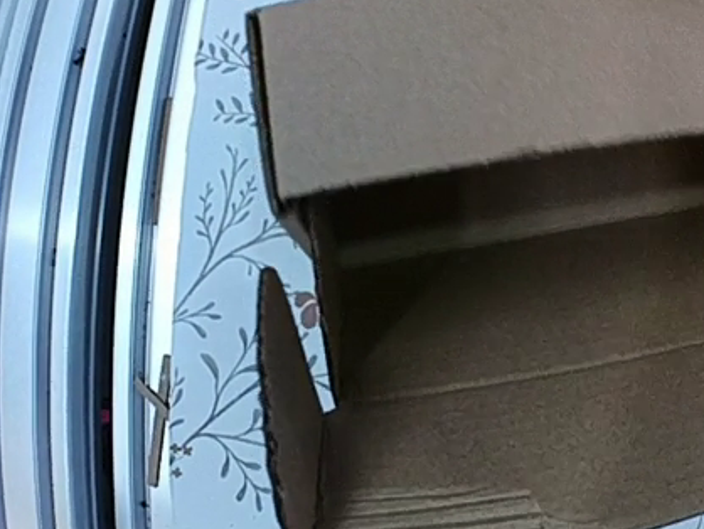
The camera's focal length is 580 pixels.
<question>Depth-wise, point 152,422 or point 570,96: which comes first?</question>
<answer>point 570,96</answer>
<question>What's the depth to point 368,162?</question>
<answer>~4.2 inches</answer>
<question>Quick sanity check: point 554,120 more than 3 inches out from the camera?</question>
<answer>yes</answer>
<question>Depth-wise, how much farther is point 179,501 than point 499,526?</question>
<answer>~5.1 inches</answer>
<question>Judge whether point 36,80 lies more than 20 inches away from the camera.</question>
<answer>no</answer>
